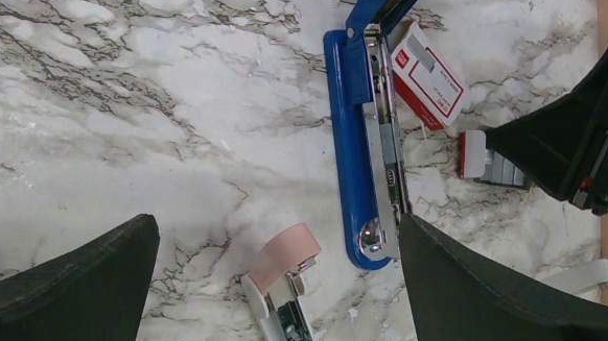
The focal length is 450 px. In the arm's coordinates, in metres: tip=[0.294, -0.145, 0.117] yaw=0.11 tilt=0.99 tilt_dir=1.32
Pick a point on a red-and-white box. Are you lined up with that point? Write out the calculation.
Red-and-white box: pixel (431, 91)
Where the gripper would land, going straight down: (190, 207)
Offset right in the image ≈ 0.156 m
Offset up in the image ≈ 0.073 m
Image right, in the arm's axes = (cos(yaw), sin(yaw)) = (cos(0.11), sin(0.11)) = (0.994, 0.110)
Image up, in the arm's axes = (-sin(yaw), cos(yaw)) = (-0.110, 0.994)
Move = offset right × image right + offset up × image up = 0.156 × (0.994, 0.110) + 0.073 × (-0.110, 0.994) = (0.147, 0.090) m
New position = tip + move = (0.294, -0.145) + (0.147, 0.090) = (0.441, -0.055) m
Distance to move = √(0.147² + 0.090²) = 0.172 m
Lined up (within 0.02 m)? 0.172 ≥ 0.02, so no
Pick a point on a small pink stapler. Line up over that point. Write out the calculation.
Small pink stapler: pixel (277, 265)
Where the gripper would land, going straight down: (190, 207)
Offset right in the image ≈ 0.023 m
Offset up in the image ≈ -0.023 m
Image right, in the arm's axes = (cos(yaw), sin(yaw)) = (cos(0.11), sin(0.11)) = (0.994, 0.110)
Image up, in the arm's axes = (-sin(yaw), cos(yaw)) = (-0.110, 0.994)
Move = offset right × image right + offset up × image up = 0.023 × (0.994, 0.110) + (-0.023) × (-0.110, 0.994) = (0.025, -0.020) m
New position = tip + move = (0.294, -0.145) + (0.025, -0.020) = (0.319, -0.165) m
Distance to move = √(0.025² + (-0.020)²) = 0.032 m
Lined up to begin with (within 0.02 m)? 0.032 ≥ 0.02, so no
